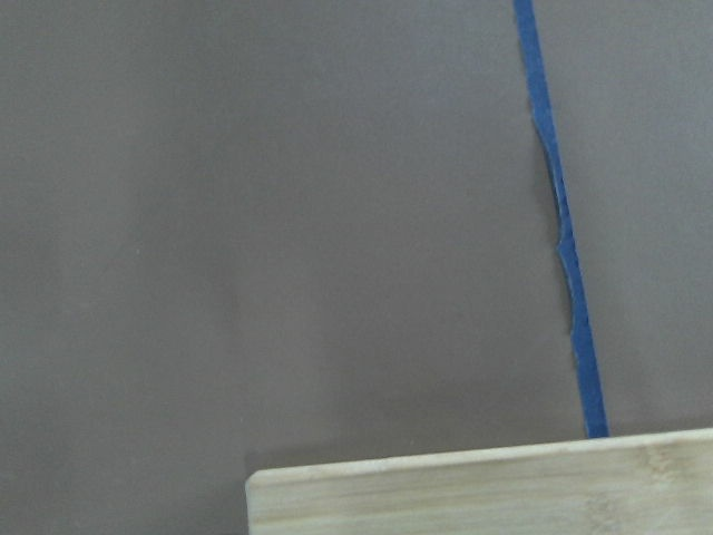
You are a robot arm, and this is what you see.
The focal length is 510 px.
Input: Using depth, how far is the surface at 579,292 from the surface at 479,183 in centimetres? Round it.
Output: 7 centimetres
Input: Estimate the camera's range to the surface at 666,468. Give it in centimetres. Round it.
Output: 22 centimetres
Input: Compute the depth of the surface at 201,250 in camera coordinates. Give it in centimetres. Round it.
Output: 28 centimetres
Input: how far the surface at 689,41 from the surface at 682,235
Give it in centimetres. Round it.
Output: 10 centimetres
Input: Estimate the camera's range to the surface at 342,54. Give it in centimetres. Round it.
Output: 28 centimetres
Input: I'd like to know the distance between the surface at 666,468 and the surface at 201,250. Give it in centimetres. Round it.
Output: 24 centimetres
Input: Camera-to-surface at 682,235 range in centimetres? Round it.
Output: 25 centimetres
